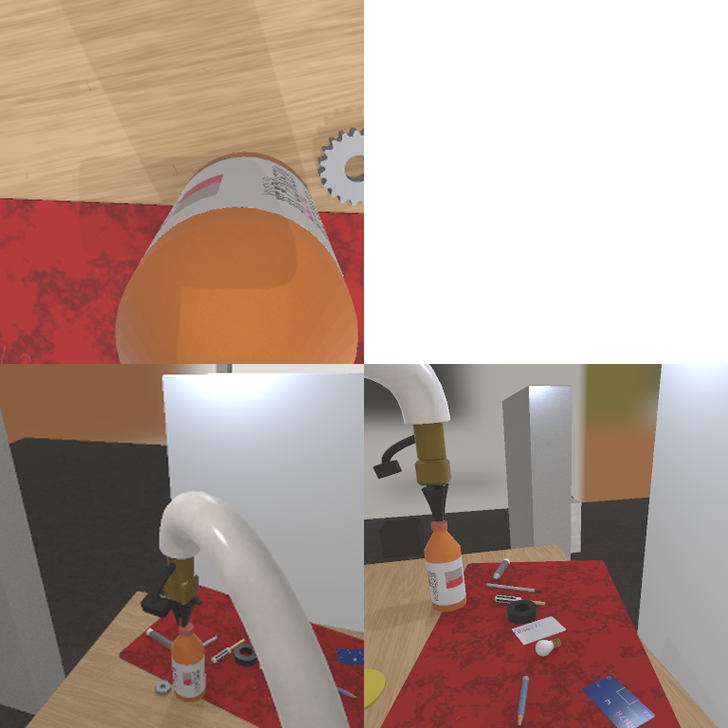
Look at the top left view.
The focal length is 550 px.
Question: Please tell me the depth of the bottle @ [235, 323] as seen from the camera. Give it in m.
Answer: Approximately 0.126 meters.

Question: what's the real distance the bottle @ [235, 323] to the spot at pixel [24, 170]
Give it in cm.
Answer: Approximately 18.8 centimeters.

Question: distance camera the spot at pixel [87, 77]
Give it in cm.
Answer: Approximately 27.3 centimeters.

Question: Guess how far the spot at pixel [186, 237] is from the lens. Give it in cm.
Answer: Approximately 14.9 centimeters.

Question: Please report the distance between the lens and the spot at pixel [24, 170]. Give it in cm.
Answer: Approximately 28.7 centimeters.

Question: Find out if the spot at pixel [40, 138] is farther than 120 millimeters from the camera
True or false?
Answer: True.

